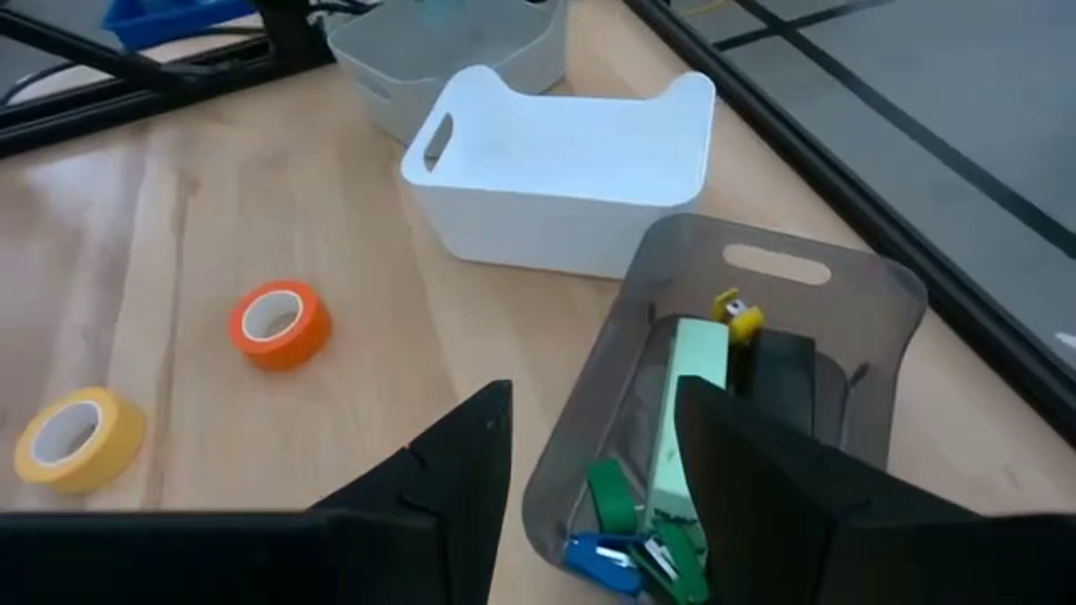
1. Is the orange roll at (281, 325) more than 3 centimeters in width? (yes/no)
Yes.
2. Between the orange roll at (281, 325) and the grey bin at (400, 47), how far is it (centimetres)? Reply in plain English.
About 30.3 centimeters apart.
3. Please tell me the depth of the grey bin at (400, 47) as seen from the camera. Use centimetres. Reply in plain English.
It's 52.6 centimeters away.
